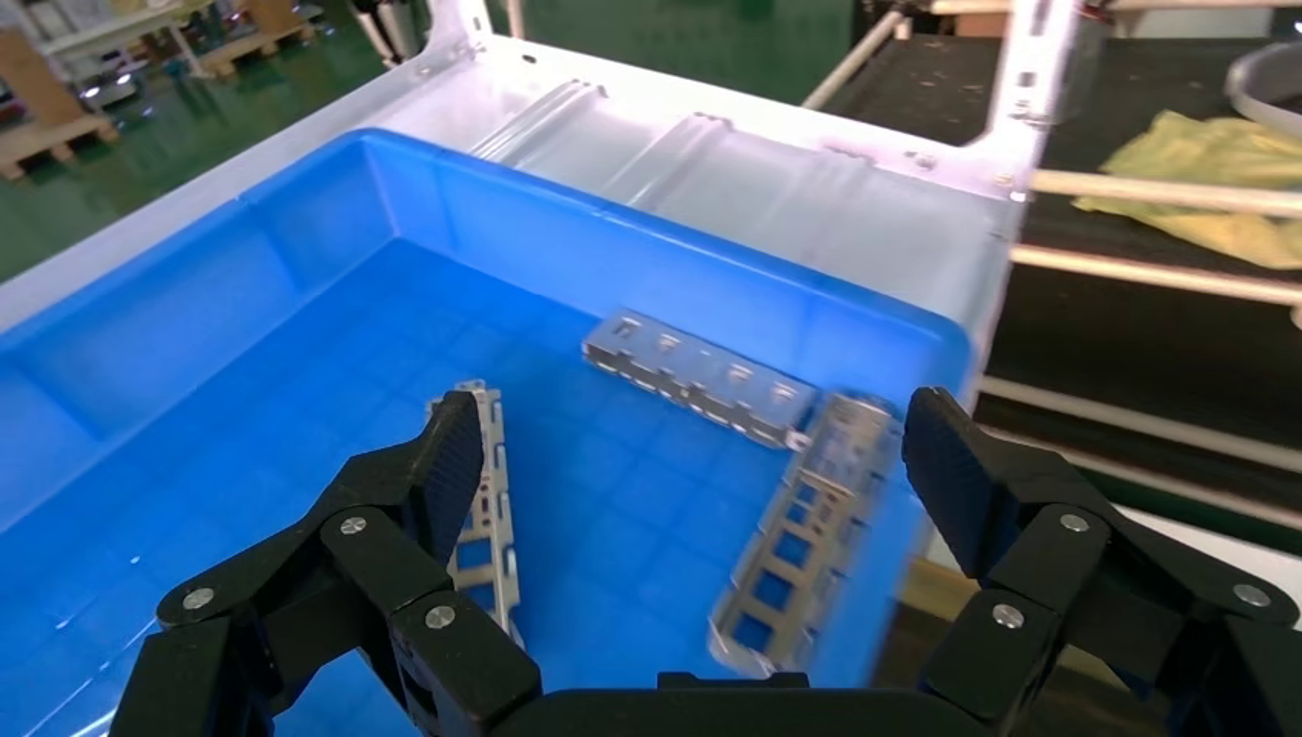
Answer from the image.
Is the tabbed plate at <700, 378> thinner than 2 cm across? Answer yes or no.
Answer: no
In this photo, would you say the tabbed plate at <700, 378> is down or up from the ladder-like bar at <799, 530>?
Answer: up
